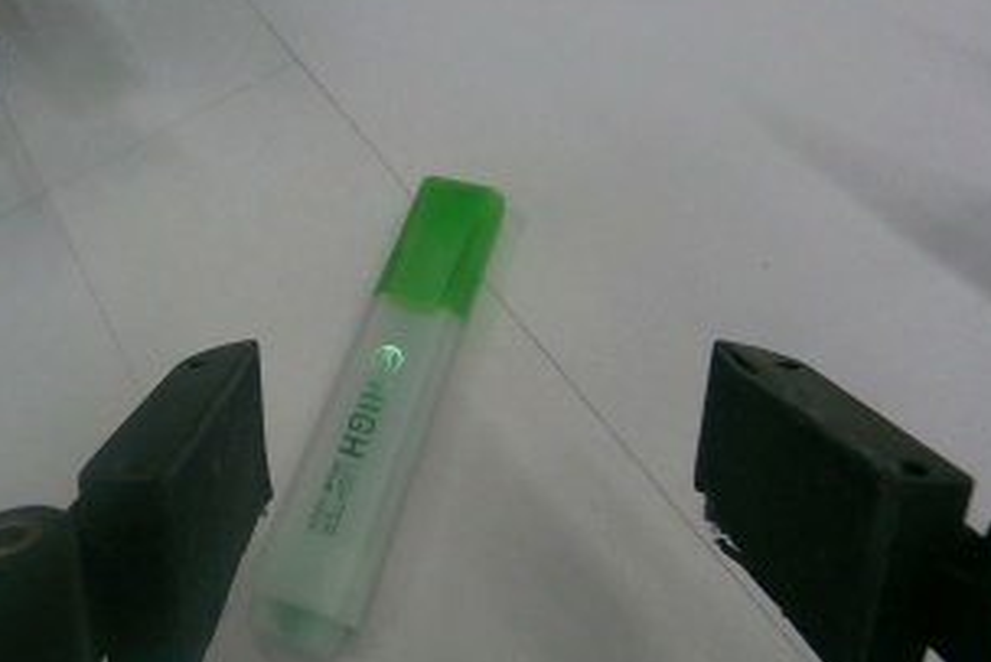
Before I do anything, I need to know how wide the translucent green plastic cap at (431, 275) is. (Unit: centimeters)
I'd put it at 2.2 centimeters.
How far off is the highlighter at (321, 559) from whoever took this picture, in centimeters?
The camera is 14.5 centimeters from the highlighter at (321, 559).
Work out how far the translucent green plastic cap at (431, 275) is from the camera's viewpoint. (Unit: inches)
Roughly 6.9 inches.
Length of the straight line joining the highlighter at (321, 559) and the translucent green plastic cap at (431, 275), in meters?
I'd say 0.072 meters.
